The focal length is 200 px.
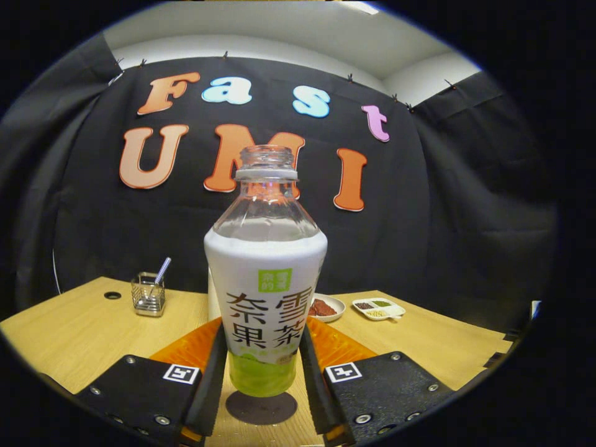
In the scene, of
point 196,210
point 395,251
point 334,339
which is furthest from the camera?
point 395,251

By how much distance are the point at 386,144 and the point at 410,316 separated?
93.9 cm

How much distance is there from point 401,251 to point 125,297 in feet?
3.698

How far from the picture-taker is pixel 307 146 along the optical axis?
75.1 cm

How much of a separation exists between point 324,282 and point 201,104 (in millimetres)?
955

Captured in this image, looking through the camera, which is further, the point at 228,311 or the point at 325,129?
the point at 325,129

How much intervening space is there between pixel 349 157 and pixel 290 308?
86.2 centimetres

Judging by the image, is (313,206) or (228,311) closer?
(228,311)

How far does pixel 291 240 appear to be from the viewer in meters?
0.082

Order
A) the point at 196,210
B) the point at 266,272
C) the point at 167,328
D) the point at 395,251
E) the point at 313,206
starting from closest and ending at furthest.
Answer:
the point at 266,272 < the point at 167,328 < the point at 196,210 < the point at 313,206 < the point at 395,251

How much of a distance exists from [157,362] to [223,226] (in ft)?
0.272

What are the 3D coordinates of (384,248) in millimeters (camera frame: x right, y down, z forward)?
(406, 127, 880)

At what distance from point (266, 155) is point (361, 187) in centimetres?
82.5

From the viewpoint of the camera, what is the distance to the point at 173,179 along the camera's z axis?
0.577 meters

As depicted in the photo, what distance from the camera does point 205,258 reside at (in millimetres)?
608

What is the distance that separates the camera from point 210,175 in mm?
617

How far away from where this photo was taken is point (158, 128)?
56.3cm

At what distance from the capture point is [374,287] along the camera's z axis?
853 millimetres

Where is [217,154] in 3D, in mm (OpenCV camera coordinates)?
(-268, -280, 628)

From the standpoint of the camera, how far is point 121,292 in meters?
0.365

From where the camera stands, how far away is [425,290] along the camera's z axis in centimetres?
100.4

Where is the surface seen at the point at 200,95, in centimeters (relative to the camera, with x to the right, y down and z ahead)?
(-37.6, -64.0, 62.6)
